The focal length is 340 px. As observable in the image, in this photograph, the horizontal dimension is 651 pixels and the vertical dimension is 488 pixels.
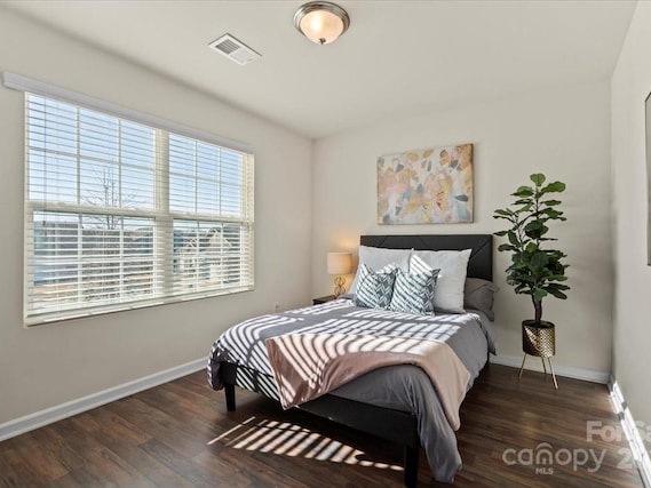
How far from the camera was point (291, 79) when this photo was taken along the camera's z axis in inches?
119

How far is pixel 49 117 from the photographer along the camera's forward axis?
2394mm

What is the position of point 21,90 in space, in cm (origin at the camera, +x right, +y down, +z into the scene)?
(-196, -99, 226)

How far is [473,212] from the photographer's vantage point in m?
3.49

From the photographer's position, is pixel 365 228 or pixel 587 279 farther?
pixel 365 228

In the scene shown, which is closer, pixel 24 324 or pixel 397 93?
pixel 24 324

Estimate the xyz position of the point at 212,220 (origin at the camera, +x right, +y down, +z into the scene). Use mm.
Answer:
(-1145, -243, 3480)

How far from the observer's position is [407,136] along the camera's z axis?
3.93 meters

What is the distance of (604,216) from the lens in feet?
9.42

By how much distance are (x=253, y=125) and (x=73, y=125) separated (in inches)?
69.7

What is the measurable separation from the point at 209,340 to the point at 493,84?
3.66m

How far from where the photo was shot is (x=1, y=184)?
2196 mm

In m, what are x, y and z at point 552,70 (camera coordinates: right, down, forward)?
(1.92, -1.47, 2.78)

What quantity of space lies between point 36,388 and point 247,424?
143 cm

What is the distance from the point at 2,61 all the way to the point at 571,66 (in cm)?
410

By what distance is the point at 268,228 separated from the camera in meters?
4.11

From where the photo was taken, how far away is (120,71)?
9.05 feet

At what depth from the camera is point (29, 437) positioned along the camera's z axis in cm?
220

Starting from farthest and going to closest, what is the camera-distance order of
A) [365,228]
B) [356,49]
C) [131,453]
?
[365,228], [356,49], [131,453]

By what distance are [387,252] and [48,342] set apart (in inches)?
112

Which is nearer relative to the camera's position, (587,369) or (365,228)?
(587,369)

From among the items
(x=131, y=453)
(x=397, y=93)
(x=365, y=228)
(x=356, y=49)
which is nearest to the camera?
(x=131, y=453)

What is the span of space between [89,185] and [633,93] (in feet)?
12.3
